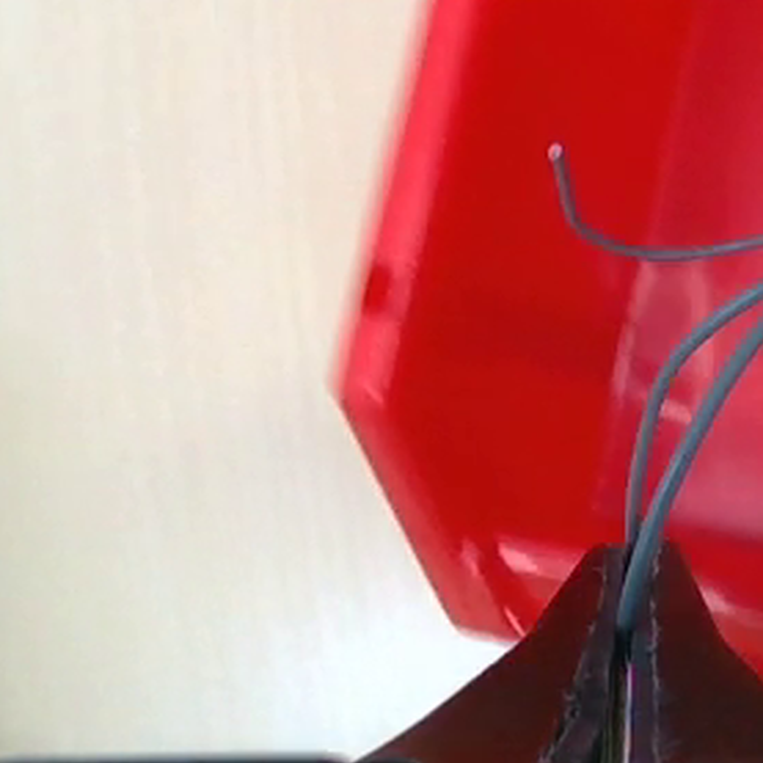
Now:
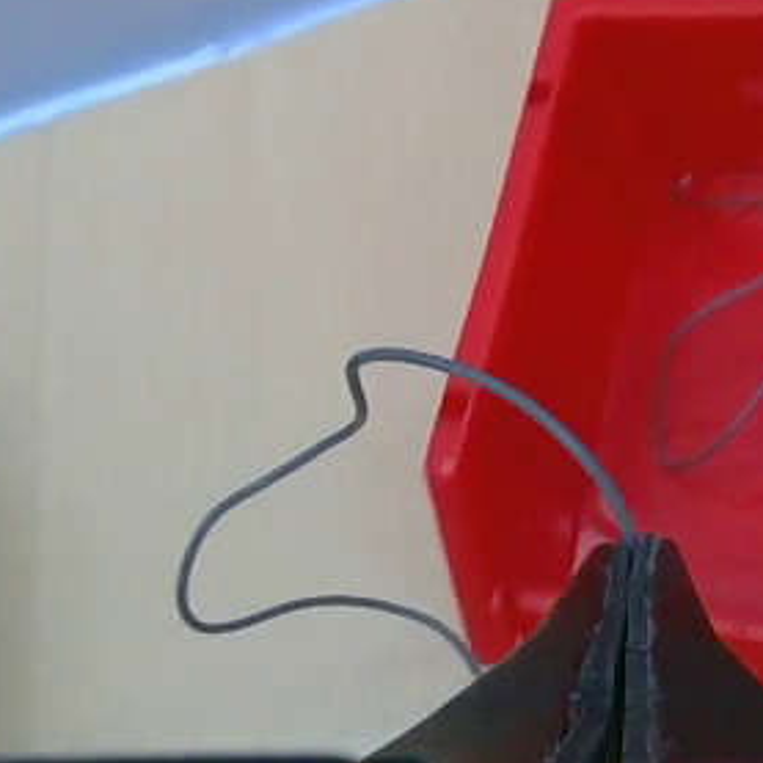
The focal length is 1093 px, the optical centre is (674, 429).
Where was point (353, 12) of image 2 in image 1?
out of view
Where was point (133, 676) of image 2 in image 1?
[78, 614]
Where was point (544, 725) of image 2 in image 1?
on the gripper
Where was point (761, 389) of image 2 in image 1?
out of view
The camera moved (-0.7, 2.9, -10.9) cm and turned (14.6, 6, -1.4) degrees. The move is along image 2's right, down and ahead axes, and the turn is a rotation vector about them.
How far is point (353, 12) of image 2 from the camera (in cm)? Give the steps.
Same point in image 1: out of view, so can't triangulate
Depth: about 42.1 cm
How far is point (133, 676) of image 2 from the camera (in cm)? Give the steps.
Same point in image 1: (78, 614)
Lens distortion: small
Without the rotation = (78, 614) rotated by (-14.6, -6, 1.4) degrees = (-148, 927)
Disparity in x = -148 - 133 = -281 px
Pixels from centre = -148 - 674 = -822 px
Depth = (focal length * move right - pixels from centre * move ahead) / disparity = (1093 * (-0.7) - (-822) * (-10.9)) / (-281) = (-765.1 - 8959.8) / (-281) = -9724.9 / (-281) = 34.6 cm
